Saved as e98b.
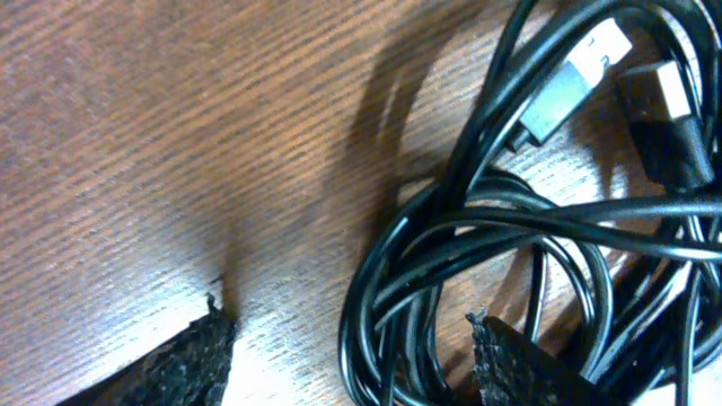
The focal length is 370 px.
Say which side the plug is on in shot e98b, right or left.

Right

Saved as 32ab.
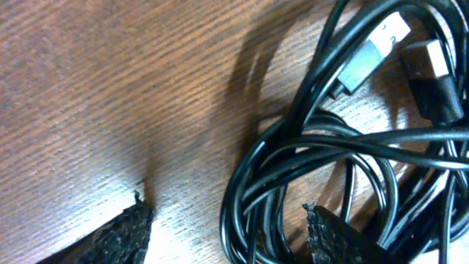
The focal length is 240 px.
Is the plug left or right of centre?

Right

